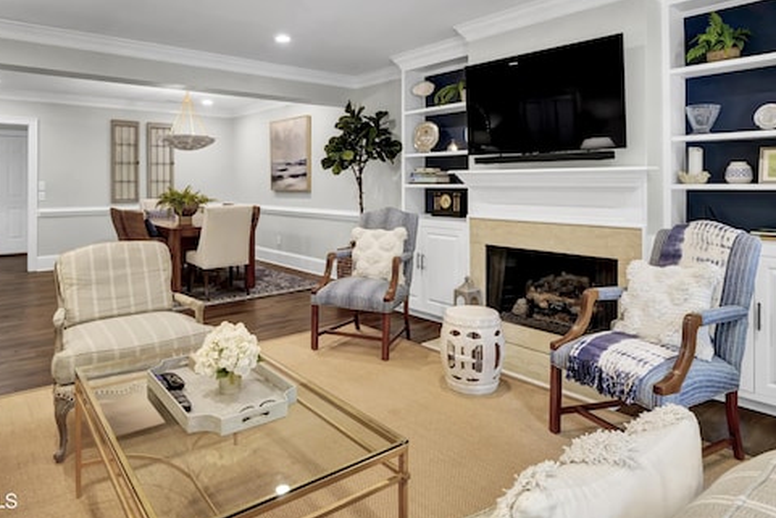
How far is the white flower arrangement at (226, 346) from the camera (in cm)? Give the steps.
Endpoints: (191, 355), (260, 355)
Actual size ≈ 25.8 cm
Size in the image = 260 - 191 = 69 px
Focal length ≈ 520 px
Depth = focal length * actual size / size in the image = 520 * 25.8 / 69 = 194.4 cm
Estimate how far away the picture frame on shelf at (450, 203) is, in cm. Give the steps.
Endpoints: (428, 203), (467, 203)
Actual size ≈ 35.0 cm
Size in the image = 467 - 428 = 39 px
Depth = focal length * actual size / size in the image = 520 * 35.0 / 39 = 466.7 cm
